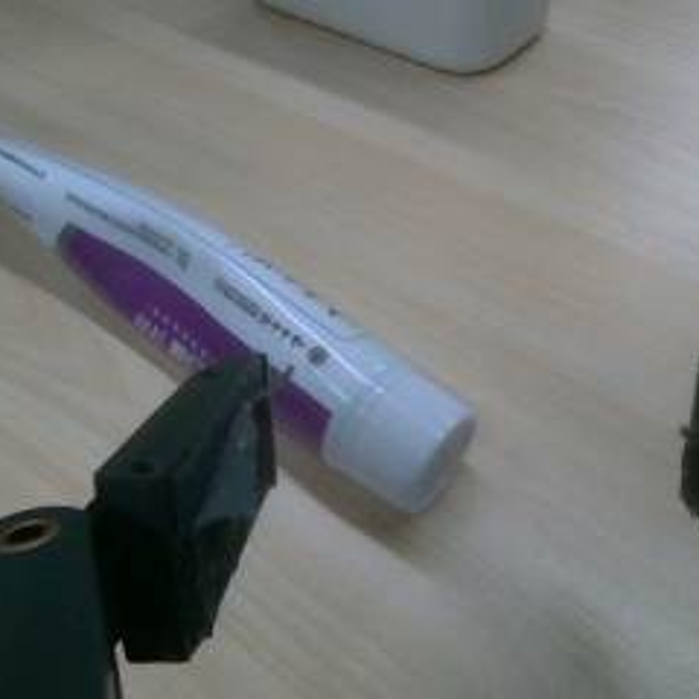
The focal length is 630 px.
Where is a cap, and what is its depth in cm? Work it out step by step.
Position in the image: (417, 444)
Endpoints: (376, 487), (439, 389)
Span in the image = √((439 - 376)² + (487 - 389)²) = 117 px
Actual span ≈ 2.5 cm
Distance from the camera = focal length · actual span / span in the image = 630 · 2.5 / 117 = 13.5 cm
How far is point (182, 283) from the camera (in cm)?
16.1
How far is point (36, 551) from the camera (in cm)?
6.2
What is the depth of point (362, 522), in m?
0.150
